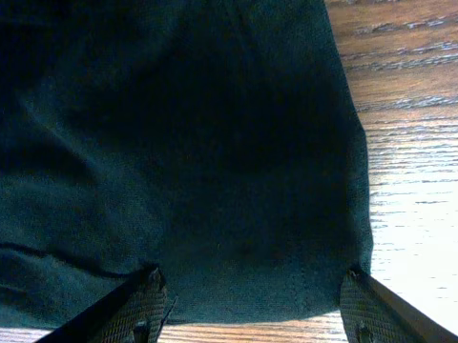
Tool tip moves 3.2 cm along its heading. Still short of the dark fabric at pixel [157, 136] afterwards? Yes or no? no
Lateral shift needed to align the end effector with the dark fabric at pixel [157, 136] in cm? left 2.8 cm
